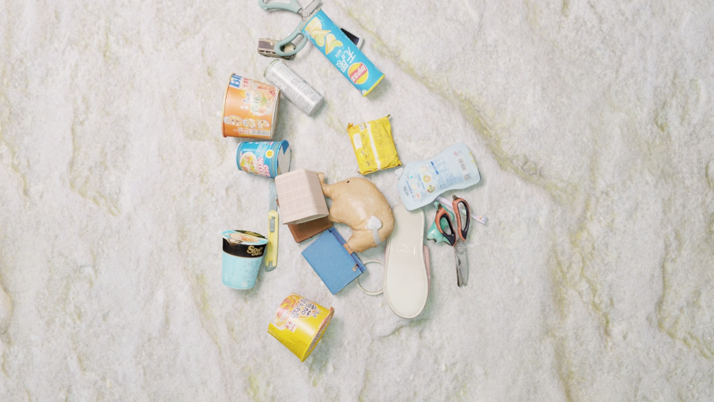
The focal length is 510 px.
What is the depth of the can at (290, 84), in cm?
120.9
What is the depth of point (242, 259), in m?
1.155
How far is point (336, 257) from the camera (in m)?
1.205
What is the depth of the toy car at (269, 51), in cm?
122.1
